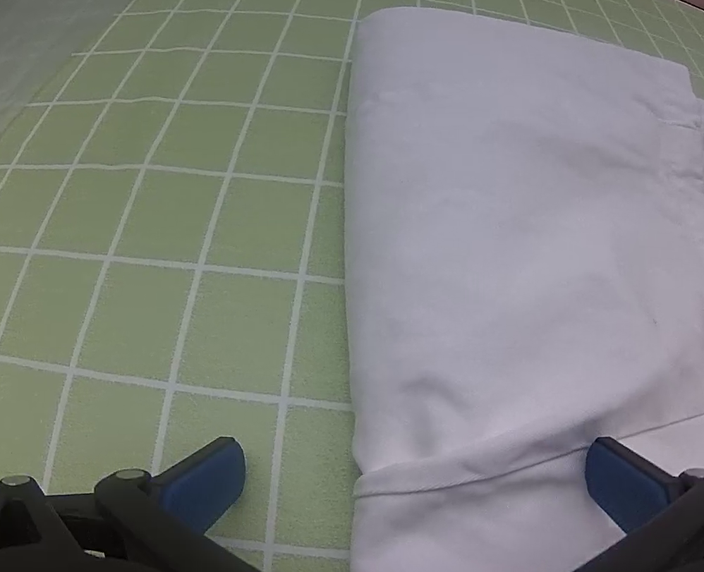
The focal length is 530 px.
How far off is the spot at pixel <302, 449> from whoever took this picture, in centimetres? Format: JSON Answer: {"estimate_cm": 16}
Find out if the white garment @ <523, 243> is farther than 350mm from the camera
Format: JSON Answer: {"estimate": false}
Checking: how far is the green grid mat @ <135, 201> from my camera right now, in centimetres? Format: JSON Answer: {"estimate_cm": 20}
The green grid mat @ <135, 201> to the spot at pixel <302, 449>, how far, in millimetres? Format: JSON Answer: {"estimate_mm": 123}
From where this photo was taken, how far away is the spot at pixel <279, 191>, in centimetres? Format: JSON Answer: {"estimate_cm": 21}
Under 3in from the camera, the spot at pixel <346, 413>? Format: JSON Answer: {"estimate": false}
